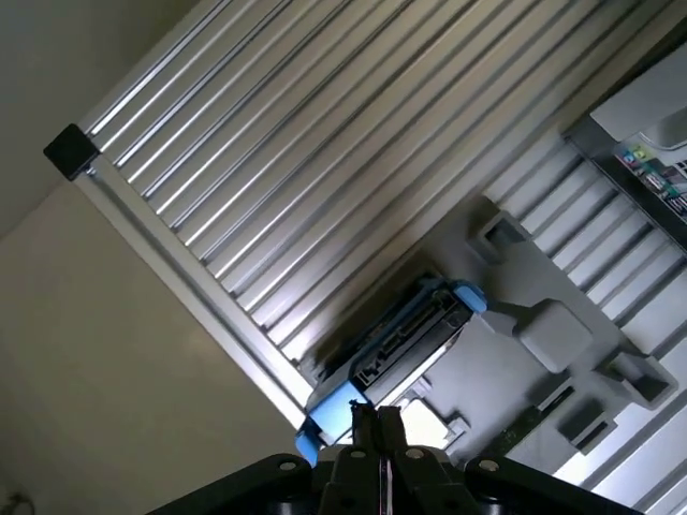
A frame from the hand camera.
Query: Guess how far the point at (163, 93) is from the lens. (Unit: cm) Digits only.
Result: 38.3
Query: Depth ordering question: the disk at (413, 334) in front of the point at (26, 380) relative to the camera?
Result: yes
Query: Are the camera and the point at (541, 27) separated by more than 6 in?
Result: yes
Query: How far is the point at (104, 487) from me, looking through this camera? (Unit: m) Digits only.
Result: 1.283
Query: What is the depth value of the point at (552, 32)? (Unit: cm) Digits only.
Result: 35.9
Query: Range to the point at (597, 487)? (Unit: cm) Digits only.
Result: 34.4
